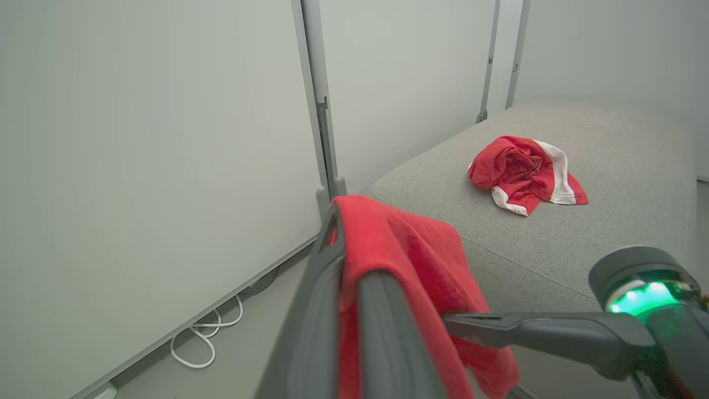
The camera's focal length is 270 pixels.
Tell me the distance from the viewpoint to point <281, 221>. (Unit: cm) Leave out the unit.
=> 78.3
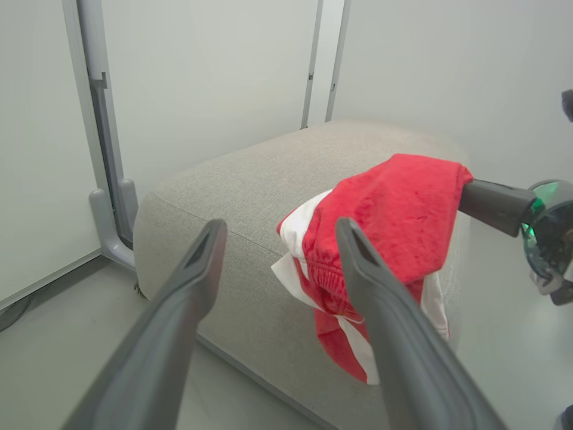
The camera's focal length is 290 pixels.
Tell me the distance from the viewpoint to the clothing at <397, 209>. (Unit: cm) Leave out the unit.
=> 16.1
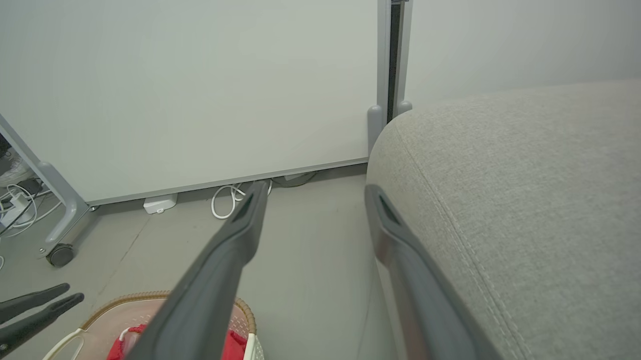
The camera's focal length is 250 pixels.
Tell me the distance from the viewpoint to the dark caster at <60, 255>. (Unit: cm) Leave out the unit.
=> 65.5
